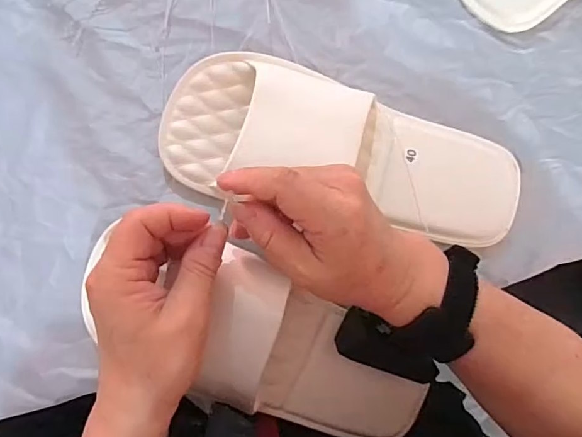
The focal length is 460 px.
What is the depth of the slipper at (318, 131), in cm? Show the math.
Edges: (162, 113), (521, 183)
True span parallel to the image plane: about 26.9 cm
Apparent span = sqrt((521 - 162)^2 + (183 - 113)^2) = 366 px
Distance from the camera = focal length * true span / apparent span = 460 * 26.9 / 366 = 33.8 cm
